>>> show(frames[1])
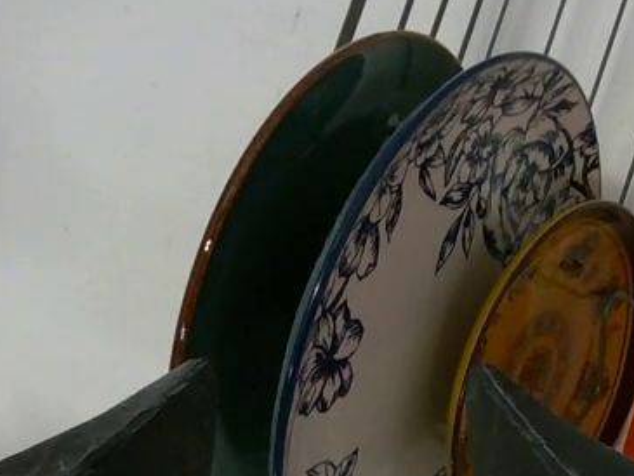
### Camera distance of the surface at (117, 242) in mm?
The range from the camera to the surface at (117, 242) is 484 mm.

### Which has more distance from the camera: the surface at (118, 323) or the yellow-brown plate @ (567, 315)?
Of the yellow-brown plate @ (567, 315) and the surface at (118, 323), the one sitting further away is the surface at (118, 323).

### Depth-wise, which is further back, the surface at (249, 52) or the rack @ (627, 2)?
Between the surface at (249, 52) and the rack @ (627, 2), the one lying at greater depth is the surface at (249, 52).

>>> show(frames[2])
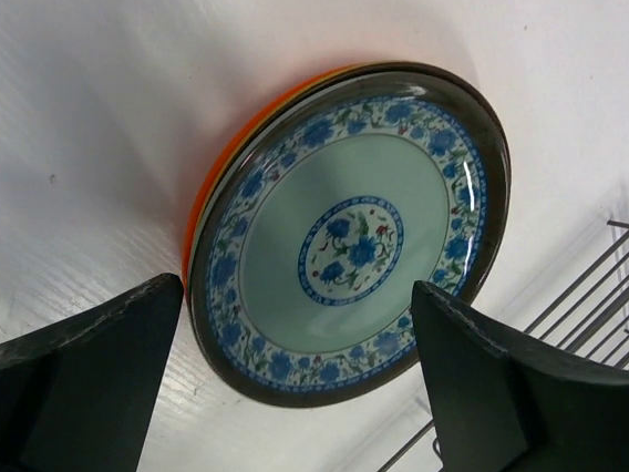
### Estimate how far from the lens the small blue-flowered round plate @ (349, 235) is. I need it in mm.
The distance between the camera and the small blue-flowered round plate @ (349, 235) comes out to 185 mm.

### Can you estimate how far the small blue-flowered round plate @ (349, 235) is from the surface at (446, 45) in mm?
Straight-line distance, the surface at (446, 45) to the small blue-flowered round plate @ (349, 235): 90 mm.

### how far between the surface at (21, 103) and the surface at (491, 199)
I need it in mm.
The surface at (491, 199) lies at a distance from the surface at (21, 103) of about 187 mm.

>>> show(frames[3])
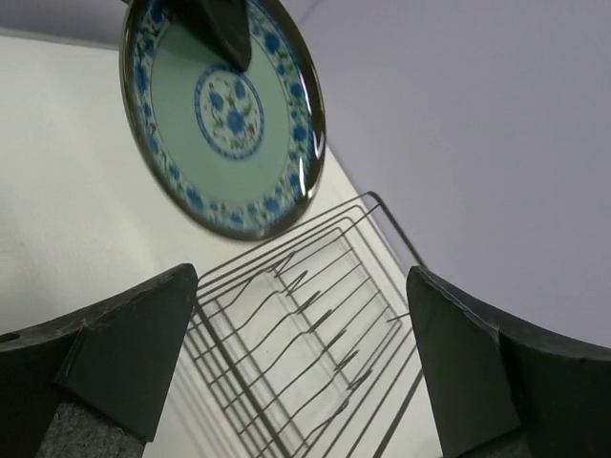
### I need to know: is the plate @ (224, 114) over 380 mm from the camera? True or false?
False

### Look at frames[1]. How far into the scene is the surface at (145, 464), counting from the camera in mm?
The surface at (145, 464) is at a depth of 100 mm.

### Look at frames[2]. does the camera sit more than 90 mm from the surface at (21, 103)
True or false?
True

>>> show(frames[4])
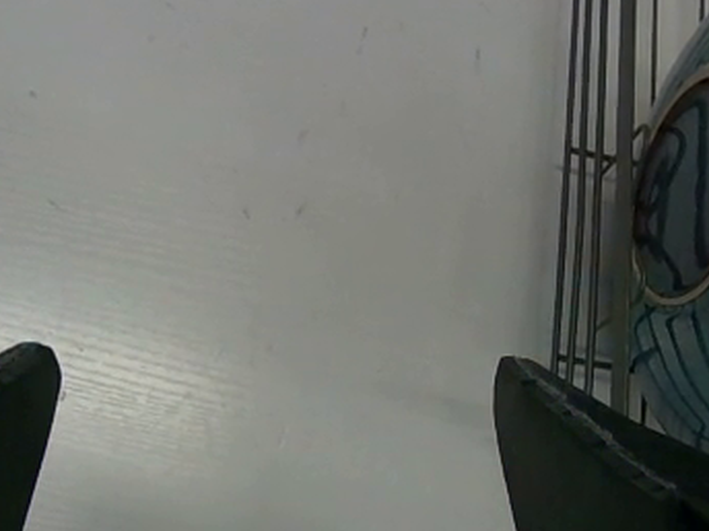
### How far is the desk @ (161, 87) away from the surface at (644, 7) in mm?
The desk @ (161, 87) and the surface at (644, 7) sit about 280 mm from each other.

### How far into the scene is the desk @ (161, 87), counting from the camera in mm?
The camera sees the desk @ (161, 87) at a depth of 396 mm.

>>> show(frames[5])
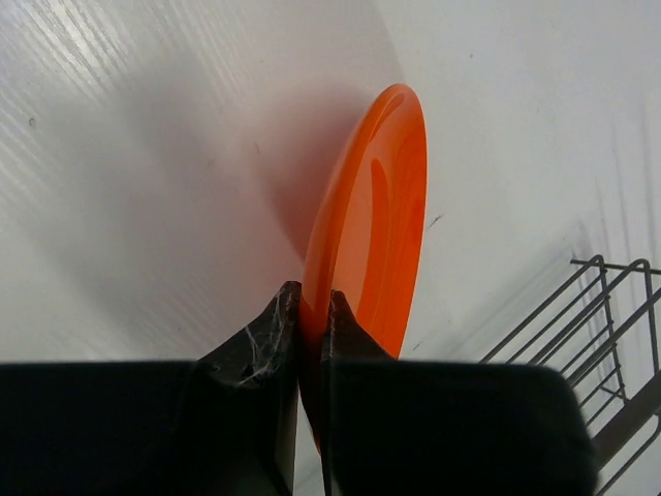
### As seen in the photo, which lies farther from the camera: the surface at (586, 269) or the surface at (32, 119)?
In terms of distance to the camera, between the surface at (586, 269) and the surface at (32, 119) the larger belongs to the surface at (586, 269).

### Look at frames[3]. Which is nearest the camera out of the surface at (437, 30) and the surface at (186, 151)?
Of the surface at (437, 30) and the surface at (186, 151), the lower depth value goes to the surface at (186, 151).

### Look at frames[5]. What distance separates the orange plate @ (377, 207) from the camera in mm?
Along the camera's viewing axis, the orange plate @ (377, 207) is 202 mm out.

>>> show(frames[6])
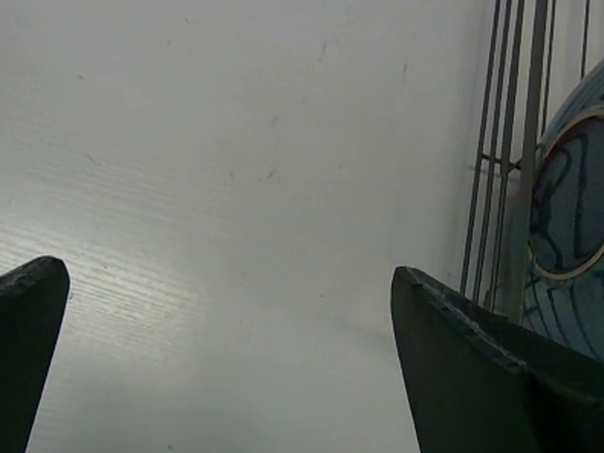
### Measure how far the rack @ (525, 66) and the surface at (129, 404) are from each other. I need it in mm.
Between the rack @ (525, 66) and the surface at (129, 404), the distance is 379 mm.

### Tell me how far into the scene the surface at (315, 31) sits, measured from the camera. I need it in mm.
The range from the camera to the surface at (315, 31) is 432 mm.

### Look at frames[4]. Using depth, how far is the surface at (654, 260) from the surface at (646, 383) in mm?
The surface at (654, 260) and the surface at (646, 383) sit about 51 mm from each other.

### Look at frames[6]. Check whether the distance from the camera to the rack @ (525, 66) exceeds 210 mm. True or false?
True

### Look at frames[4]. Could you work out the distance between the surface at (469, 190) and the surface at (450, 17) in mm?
The direct distance between the surface at (469, 190) and the surface at (450, 17) works out to 99 mm.

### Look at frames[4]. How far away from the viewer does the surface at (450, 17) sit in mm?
The camera is separated from the surface at (450, 17) by 444 mm.

